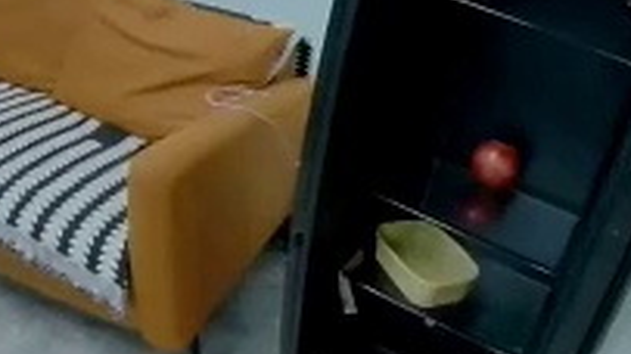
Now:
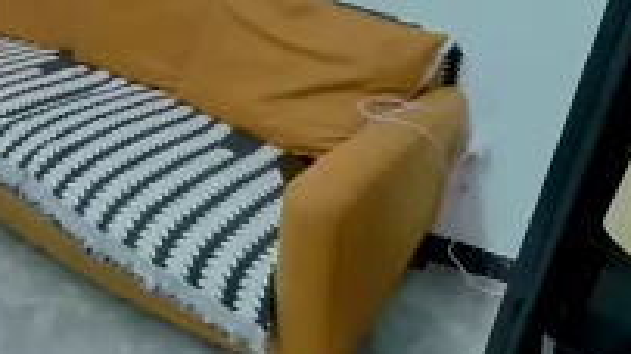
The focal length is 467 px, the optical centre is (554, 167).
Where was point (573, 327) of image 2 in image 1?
[369, 270]
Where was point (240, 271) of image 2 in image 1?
[101, 239]
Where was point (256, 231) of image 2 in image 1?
[116, 206]
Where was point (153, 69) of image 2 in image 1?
[33, 73]
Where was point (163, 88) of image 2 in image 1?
[41, 90]
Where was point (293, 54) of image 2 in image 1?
[154, 53]
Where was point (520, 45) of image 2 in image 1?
hidden
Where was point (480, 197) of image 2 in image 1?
hidden
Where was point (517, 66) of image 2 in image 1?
hidden
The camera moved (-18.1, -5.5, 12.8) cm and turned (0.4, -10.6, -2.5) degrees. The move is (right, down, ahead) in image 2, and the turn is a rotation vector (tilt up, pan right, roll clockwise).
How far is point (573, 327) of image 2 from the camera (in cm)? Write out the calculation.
Same point in image 1: (369, 270)
Lens distortion: too large to triangulate
Estimated depth ≈ 58.2 cm
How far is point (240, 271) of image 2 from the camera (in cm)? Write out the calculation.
Same point in image 1: (101, 239)
Lens distortion: too large to triangulate
Estimated depth ≈ 59.2 cm
